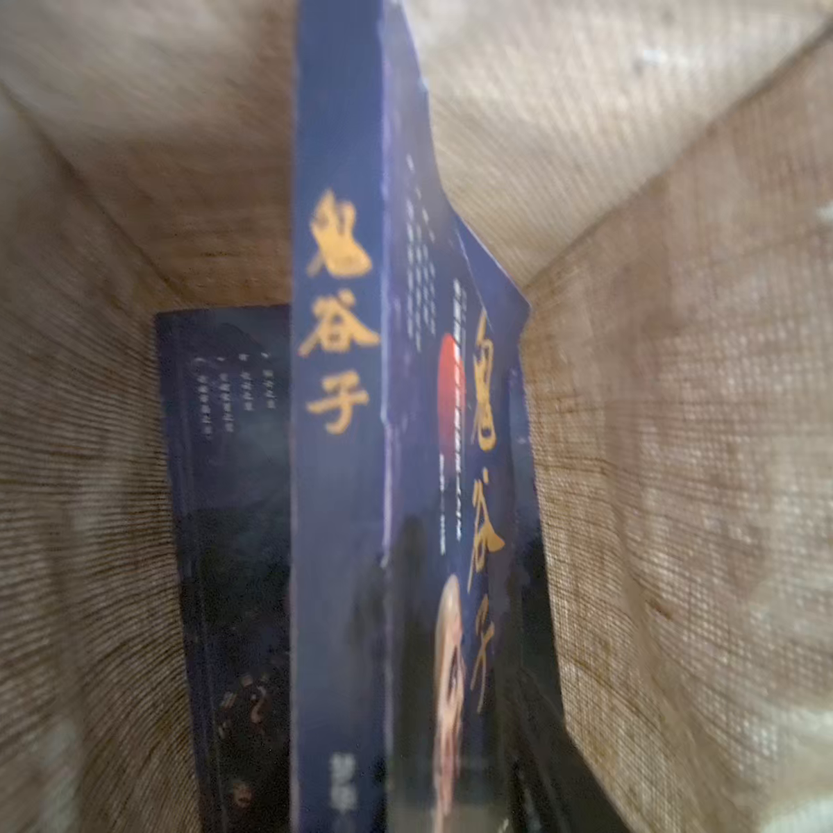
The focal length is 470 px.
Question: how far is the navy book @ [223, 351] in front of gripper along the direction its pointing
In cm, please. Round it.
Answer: 10 cm

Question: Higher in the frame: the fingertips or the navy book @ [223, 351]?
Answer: the navy book @ [223, 351]

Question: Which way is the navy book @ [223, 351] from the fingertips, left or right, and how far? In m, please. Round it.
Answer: left by 0.07 m

